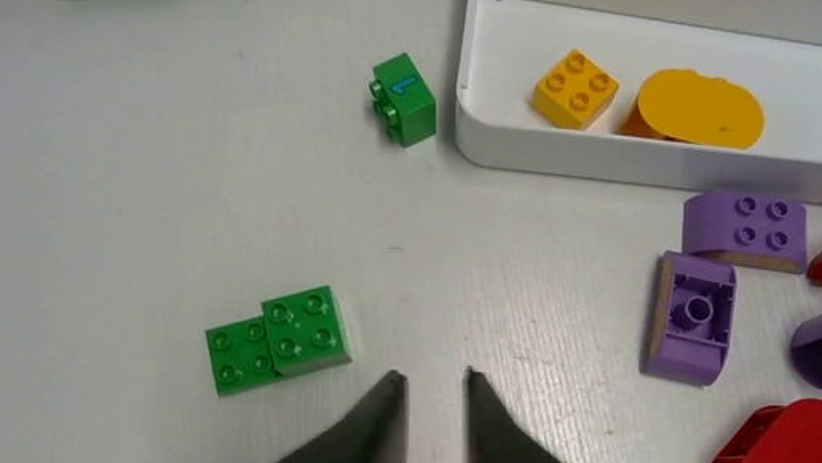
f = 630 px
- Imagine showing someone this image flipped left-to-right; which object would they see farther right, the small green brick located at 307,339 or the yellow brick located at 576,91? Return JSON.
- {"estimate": "the small green brick"}
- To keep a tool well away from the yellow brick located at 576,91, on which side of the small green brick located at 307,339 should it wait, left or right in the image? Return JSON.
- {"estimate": "left"}
